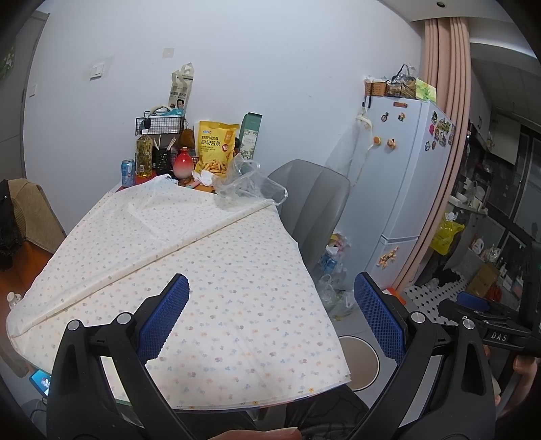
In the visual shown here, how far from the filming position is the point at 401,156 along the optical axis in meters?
0.979

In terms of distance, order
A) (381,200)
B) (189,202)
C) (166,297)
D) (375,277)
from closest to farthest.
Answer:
1. (166,297)
2. (189,202)
3. (381,200)
4. (375,277)

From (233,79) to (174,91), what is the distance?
13.29 inches

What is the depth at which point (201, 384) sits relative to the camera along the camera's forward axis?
0.702ft

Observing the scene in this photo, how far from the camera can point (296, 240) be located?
104.3 cm

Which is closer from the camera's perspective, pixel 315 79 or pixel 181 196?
pixel 181 196

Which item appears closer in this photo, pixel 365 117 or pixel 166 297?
pixel 166 297

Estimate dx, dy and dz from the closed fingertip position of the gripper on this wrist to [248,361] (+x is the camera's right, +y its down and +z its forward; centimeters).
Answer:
(-3.5, 19.2, 13.7)

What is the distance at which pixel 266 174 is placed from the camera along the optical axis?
51.43 inches

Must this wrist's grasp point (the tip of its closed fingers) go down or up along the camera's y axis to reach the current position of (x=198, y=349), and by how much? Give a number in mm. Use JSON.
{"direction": "down", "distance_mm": 175}

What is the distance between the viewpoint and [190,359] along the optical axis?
247 mm

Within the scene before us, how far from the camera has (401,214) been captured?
1029 mm

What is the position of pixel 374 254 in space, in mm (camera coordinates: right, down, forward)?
(659, 235, 1192)

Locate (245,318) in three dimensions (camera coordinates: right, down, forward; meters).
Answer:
(-0.044, 0.186, 0.347)

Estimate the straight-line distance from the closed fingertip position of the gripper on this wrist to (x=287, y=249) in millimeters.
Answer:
450

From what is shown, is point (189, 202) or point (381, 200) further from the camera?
point (381, 200)

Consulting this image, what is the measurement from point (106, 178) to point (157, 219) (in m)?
0.871

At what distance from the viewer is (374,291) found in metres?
0.087

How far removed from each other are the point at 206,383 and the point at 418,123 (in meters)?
1.326

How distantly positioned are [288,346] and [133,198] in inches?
26.10

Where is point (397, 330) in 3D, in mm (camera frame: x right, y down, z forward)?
(50, 45, 62)

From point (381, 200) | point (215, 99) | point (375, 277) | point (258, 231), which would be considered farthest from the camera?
point (375, 277)

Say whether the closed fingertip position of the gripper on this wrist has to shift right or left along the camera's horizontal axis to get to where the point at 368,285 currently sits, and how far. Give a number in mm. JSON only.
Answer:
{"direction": "right", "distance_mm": 50}

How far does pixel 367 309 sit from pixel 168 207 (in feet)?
2.237

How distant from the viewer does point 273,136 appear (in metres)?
1.209

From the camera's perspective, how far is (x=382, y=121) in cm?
107.5

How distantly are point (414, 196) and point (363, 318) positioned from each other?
0.886 m
